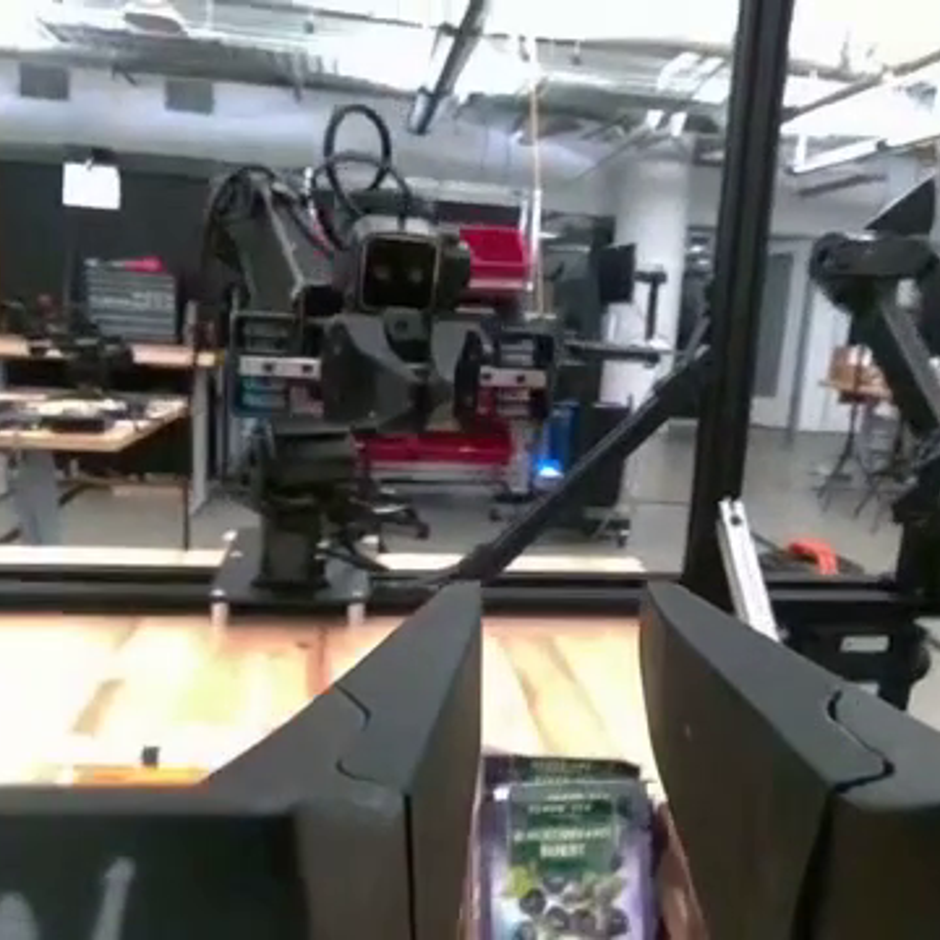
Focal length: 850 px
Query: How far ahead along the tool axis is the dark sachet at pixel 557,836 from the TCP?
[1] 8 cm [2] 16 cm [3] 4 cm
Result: 2
